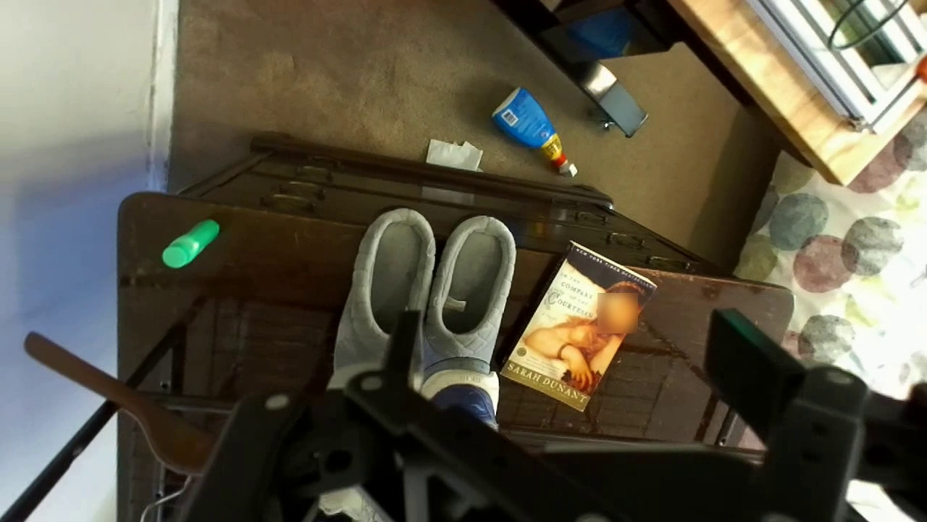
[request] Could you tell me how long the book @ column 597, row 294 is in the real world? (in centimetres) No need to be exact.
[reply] 20
